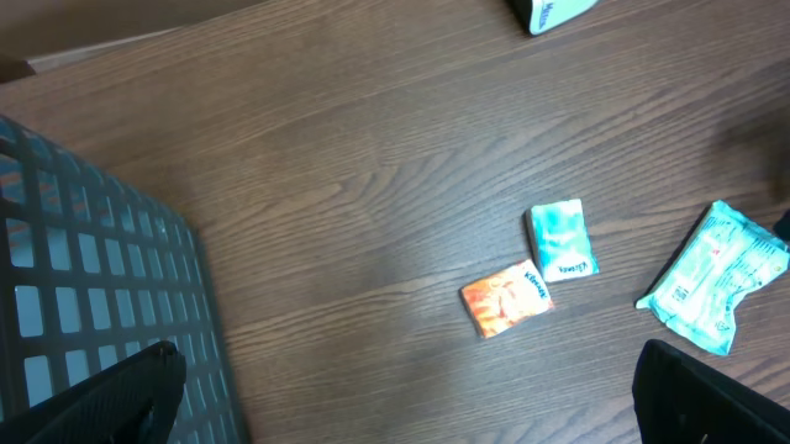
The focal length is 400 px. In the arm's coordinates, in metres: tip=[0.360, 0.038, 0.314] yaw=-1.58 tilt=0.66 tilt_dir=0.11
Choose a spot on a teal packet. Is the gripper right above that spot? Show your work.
Teal packet: at (733, 258)
Going straight down, the gripper lands at: (421, 317)
Gap right in the image ≈ 0.291 m
Gap up in the image ≈ 0.058 m
Image right, in the arm's axes = (cos(yaw), sin(yaw)) = (cos(-1.58), sin(-1.58)) = (-0.009, -1.000)
Image up, in the arm's axes = (-sin(yaw), cos(yaw)) = (1.000, -0.009)
Move = gap right × image right + gap up × image up = 0.291 × (-0.009, -1.000) + 0.058 × (1.000, -0.009) = (0.055, -0.292) m
New position = tip + move = (0.360, 0.038) + (0.055, -0.292) = (0.415, -0.254) m
Length of the move = √(0.055² + (-0.292)²) = 0.297 m
Lined up (within 0.02 m)? 0.297 ≥ 0.02, so no
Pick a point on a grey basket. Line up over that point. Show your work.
Grey basket: at (108, 291)
Going straight down, the gripper lands at: (421, 317)
Gap right in the image ≈ -0.197 m
Gap up in the image ≈ 0.018 m
Image right, in the arm's axes = (cos(yaw), sin(yaw)) = (cos(-1.58), sin(-1.58)) = (-0.009, -1.000)
Image up, in the arm's axes = (-sin(yaw), cos(yaw)) = (1.000, -0.009)
Move = gap right × image right + gap up × image up = -0.197 × (-0.009, -1.000) + 0.018 × (1.000, -0.009) = (0.020, 0.197) m
New position = tip + move = (0.360, 0.038) + (0.020, 0.197) = (0.380, 0.235) m
Length of the move = √(0.020² + 0.197²) = 0.198 m
Lined up before the move (within 0.02 m)? 0.198 ≥ 0.02, so no
